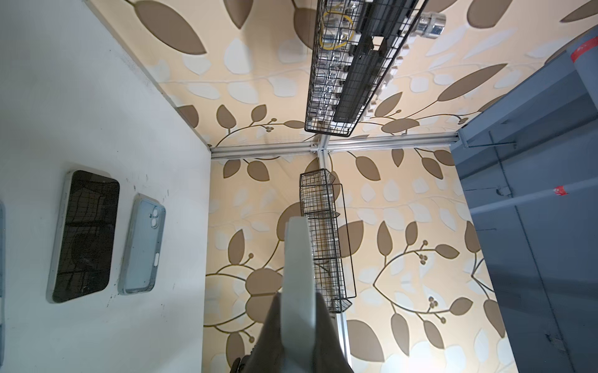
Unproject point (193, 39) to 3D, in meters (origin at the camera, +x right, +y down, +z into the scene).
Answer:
(-0.200, -0.263, 0.397)

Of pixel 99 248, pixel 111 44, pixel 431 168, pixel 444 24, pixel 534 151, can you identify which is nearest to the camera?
pixel 444 24

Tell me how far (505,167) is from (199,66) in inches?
137.74

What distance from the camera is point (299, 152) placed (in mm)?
815

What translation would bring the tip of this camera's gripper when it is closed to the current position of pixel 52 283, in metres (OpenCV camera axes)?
(-0.271, 0.049, 0.135)

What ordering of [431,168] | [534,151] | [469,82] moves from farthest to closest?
1. [534,151]
2. [431,168]
3. [469,82]

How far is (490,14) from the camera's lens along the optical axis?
39.7 cm

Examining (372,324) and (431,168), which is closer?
(372,324)

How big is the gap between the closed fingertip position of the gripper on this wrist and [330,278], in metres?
0.603

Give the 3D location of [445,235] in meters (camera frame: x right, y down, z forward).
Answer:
(0.524, 0.163, 0.741)

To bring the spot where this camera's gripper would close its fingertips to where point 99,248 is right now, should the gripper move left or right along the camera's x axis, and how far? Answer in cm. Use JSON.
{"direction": "left", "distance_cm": 27.1}

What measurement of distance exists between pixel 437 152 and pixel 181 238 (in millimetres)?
940

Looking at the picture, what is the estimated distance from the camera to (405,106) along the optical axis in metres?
0.645

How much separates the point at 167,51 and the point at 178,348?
59.2 centimetres

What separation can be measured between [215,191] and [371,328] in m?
0.679

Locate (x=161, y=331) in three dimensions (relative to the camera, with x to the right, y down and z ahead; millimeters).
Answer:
(-271, 267, 410)

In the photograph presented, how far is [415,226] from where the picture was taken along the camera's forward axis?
748 millimetres

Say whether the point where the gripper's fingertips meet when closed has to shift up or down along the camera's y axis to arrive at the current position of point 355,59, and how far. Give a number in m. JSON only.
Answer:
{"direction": "up", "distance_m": 0.202}

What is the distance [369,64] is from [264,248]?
1.996ft

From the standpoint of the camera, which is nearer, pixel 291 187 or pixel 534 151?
pixel 291 187

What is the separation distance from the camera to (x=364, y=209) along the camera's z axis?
0.761m

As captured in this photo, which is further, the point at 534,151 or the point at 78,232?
the point at 534,151

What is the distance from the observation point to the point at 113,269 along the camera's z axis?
312 millimetres

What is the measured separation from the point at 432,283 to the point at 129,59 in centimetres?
96.7

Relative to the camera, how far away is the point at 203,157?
0.667 m

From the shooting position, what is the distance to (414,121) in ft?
2.394

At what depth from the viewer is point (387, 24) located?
0.228 metres
